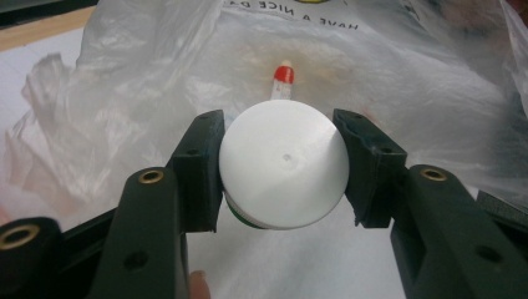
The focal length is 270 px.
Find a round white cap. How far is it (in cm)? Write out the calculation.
Position in the image: (284, 157)
Edge pixels: (219, 164), (348, 164)
Span in the image = 348 − 219 = 129 px
Actual span ≈ 4.5 cm
Distance from the camera = focal length × actual span / span in the image = 270 × 4.5 / 129 = 9.4 cm
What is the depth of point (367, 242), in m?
0.204
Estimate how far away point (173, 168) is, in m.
0.079
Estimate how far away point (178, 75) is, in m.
0.306
